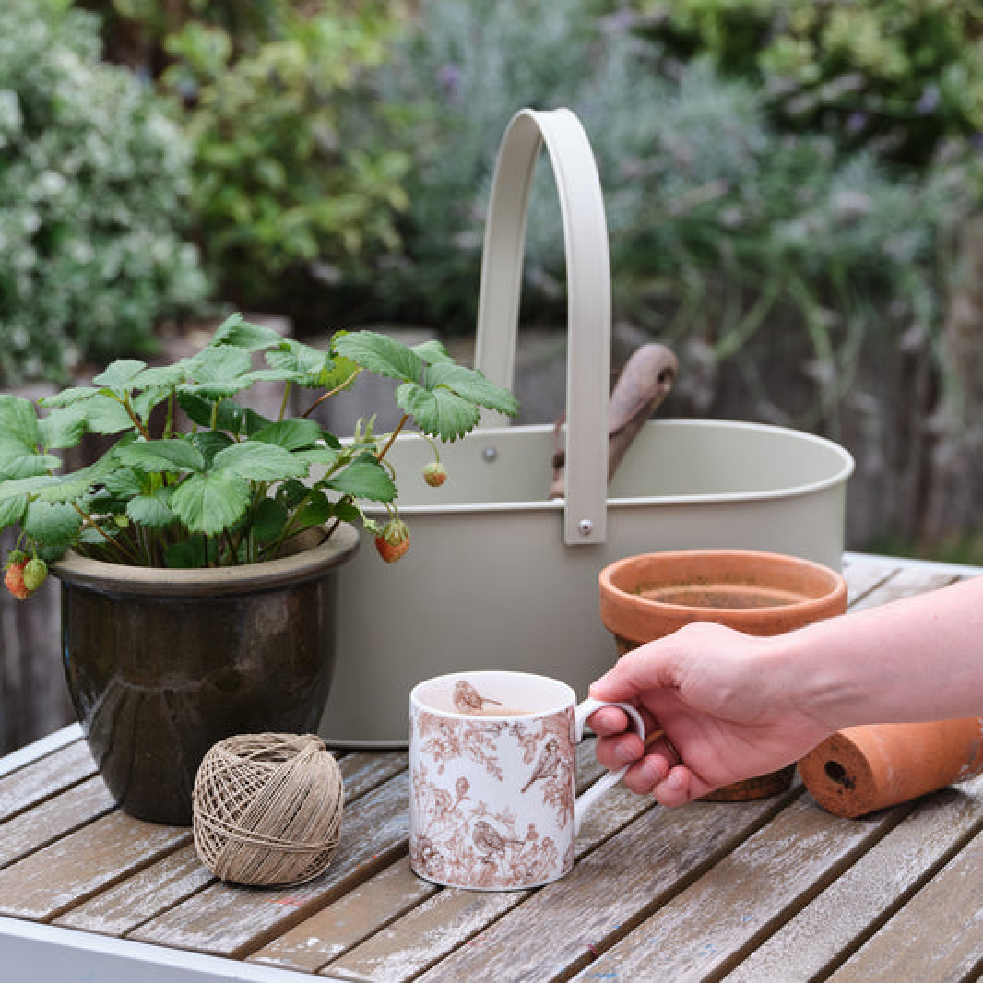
[INFO] length of the dark glazed plant pot at (x=194, y=663): 0.2 meters
[INFO] farther item, the ceramic mug at (x=497, y=779) vs the clay pot at (x=722, y=602): The clay pot
